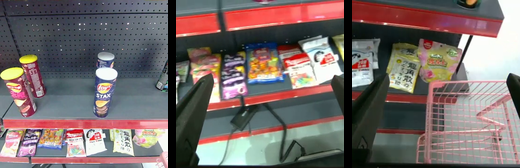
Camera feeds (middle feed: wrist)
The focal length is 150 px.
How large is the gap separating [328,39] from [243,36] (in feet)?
1.595

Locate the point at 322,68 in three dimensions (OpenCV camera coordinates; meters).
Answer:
(0.302, -0.072, 0.735)

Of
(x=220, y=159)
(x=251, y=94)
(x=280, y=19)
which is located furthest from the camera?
(x=220, y=159)

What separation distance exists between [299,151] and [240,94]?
2.064 ft

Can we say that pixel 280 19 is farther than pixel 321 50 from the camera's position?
No

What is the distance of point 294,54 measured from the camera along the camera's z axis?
0.790 m

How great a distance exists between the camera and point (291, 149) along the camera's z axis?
3.344 ft

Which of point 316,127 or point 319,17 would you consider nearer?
point 319,17

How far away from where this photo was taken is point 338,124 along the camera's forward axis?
3.589 feet

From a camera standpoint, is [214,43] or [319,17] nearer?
[319,17]

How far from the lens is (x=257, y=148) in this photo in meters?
1.015

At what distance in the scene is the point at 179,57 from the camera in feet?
2.713

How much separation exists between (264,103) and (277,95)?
406 millimetres

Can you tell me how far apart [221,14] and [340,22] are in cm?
71.8

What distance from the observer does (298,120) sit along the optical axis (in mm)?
1047

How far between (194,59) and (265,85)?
39.8cm

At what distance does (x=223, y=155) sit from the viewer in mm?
1001

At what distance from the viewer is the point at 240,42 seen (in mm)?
808

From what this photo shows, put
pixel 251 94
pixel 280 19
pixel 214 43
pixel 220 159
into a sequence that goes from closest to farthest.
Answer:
pixel 280 19
pixel 251 94
pixel 214 43
pixel 220 159

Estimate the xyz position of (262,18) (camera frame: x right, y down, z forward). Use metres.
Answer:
(0.005, -0.150, 0.356)

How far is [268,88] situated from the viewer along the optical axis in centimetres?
70.8

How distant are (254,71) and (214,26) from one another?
38.6 centimetres

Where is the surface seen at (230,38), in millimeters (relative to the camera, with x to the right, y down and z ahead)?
(-147, -231, 779)
